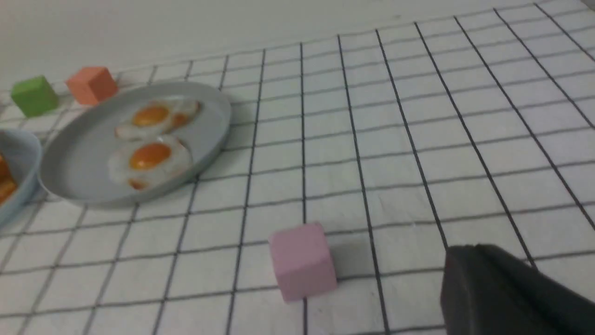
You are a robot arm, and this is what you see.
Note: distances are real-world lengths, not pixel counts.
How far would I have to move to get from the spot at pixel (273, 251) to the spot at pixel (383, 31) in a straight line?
36.5 centimetres.

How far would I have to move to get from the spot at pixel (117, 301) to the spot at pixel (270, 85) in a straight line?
27.4 centimetres.

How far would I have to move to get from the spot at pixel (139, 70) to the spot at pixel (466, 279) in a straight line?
54.7 centimetres.

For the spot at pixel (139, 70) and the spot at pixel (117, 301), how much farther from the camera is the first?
26.0 centimetres.

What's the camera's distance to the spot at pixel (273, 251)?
25.7 centimetres.

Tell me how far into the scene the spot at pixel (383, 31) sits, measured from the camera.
52.1 centimetres.

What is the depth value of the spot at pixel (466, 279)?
9.2 centimetres.

